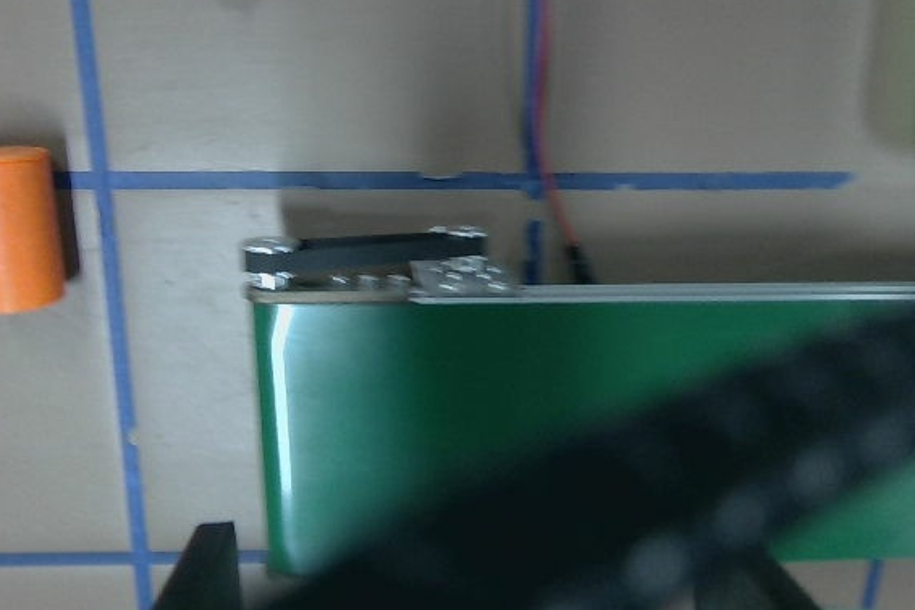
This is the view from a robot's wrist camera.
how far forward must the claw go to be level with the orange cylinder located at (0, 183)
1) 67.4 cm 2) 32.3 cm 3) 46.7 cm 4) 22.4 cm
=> 4
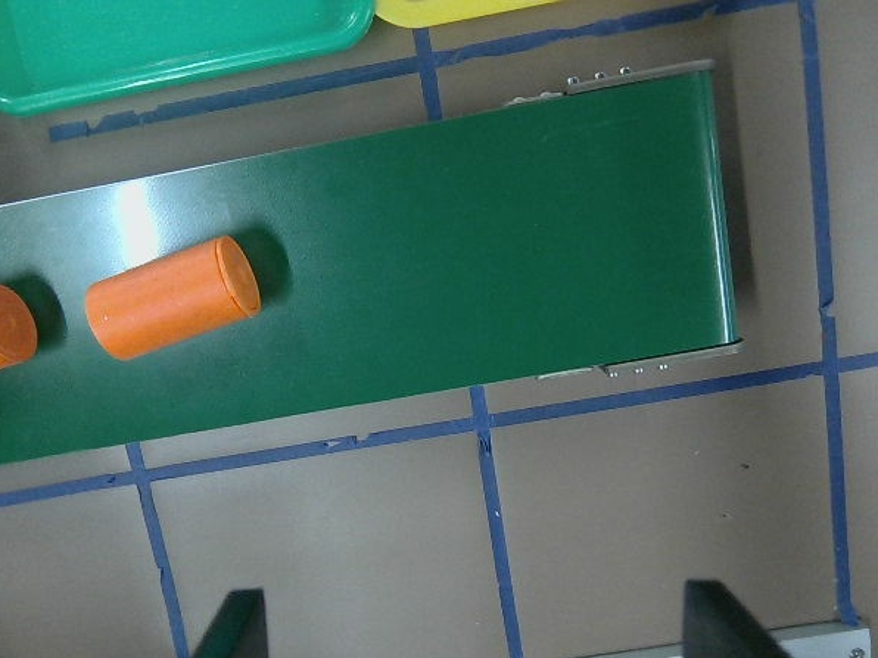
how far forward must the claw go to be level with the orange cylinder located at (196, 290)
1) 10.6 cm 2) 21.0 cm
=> 2
